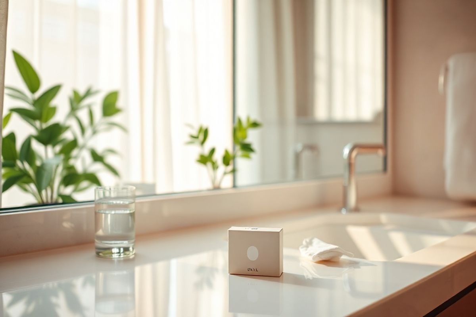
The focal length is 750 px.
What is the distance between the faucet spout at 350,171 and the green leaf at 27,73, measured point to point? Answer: Roughly 0.81 m in a straight line.
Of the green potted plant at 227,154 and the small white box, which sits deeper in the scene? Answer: The green potted plant is deeper.
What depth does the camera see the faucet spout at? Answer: The camera is 1.85 m from the faucet spout.
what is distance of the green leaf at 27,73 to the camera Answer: About 1.47 m.
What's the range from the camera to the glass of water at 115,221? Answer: Somewhere near 1.31 m.
